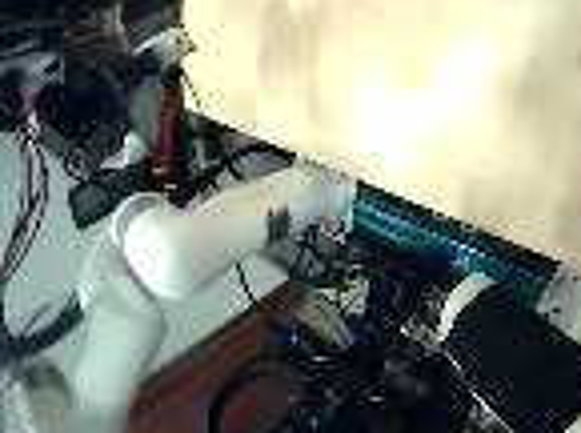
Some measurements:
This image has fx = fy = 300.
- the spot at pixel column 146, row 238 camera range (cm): 34.3
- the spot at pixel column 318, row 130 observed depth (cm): 43.9
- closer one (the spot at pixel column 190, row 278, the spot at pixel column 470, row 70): spot at pixel column 470, row 70
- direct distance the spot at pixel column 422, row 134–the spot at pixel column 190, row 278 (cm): 31.2
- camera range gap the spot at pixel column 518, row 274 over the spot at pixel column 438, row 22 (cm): 8.1
